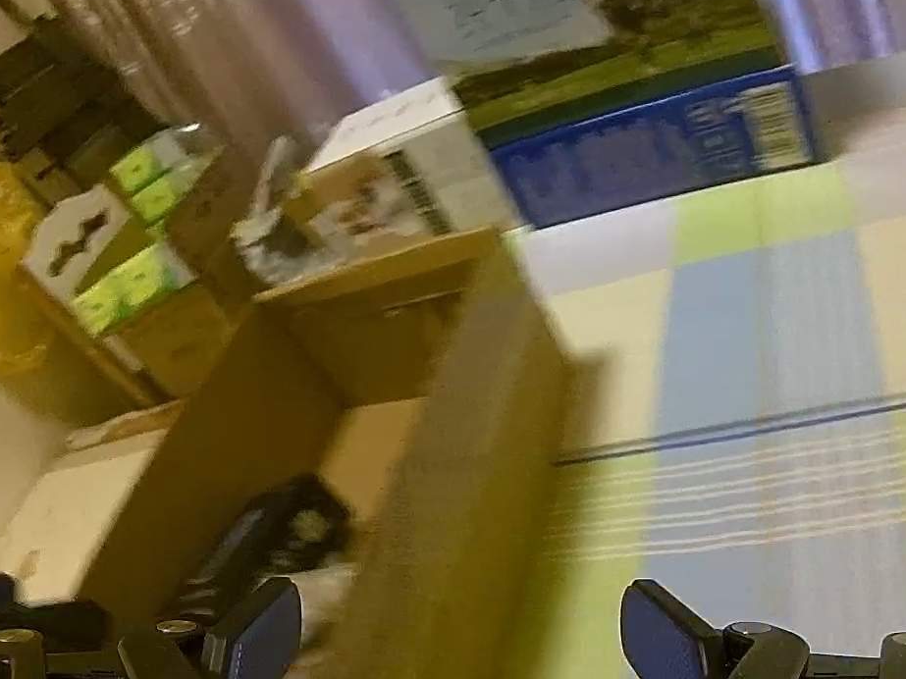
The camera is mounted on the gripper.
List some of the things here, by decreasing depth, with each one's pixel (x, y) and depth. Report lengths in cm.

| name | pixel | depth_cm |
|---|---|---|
| small white box | [422, 132] | 62.4 |
| black plastic device | [292, 527] | 43.6 |

